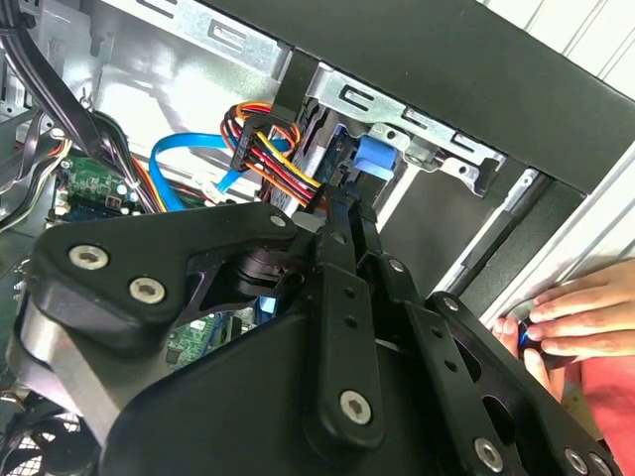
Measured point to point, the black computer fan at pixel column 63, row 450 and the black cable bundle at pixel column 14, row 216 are 20.2 centimeters apart.
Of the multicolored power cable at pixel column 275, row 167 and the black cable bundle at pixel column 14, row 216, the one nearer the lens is the multicolored power cable.
